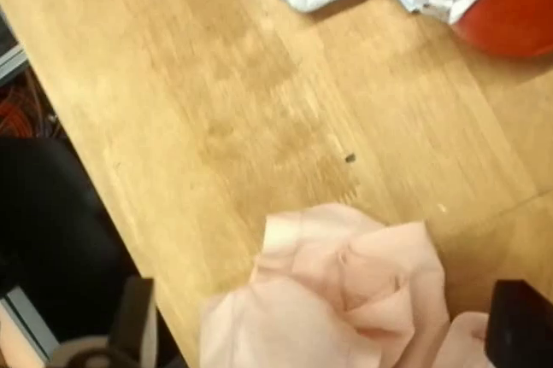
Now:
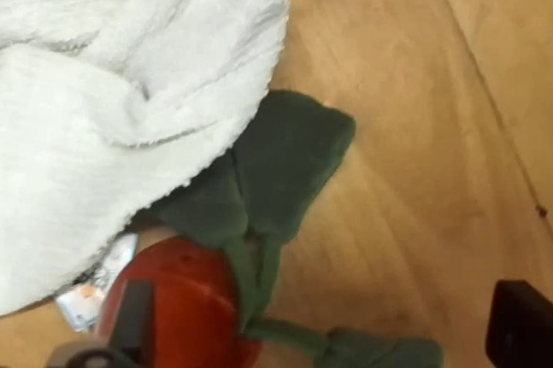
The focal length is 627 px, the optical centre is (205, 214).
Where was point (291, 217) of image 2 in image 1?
out of view
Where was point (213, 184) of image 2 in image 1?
out of view
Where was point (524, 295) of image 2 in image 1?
on the gripper
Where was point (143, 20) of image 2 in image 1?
out of view
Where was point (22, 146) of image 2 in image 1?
out of view
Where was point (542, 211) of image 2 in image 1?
out of view
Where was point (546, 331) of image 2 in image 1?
on the gripper
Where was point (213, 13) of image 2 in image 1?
out of view
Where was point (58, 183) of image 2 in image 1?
out of view
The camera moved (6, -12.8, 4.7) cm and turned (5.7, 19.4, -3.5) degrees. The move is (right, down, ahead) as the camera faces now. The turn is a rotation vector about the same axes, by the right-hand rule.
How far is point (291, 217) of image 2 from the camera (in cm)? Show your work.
Match in image 1: out of view, so can't triangulate
Estimated depth ≈ 28.2 cm
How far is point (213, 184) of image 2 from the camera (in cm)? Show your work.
Match in image 1: out of view, so can't triangulate
Estimated depth ≈ 27.4 cm
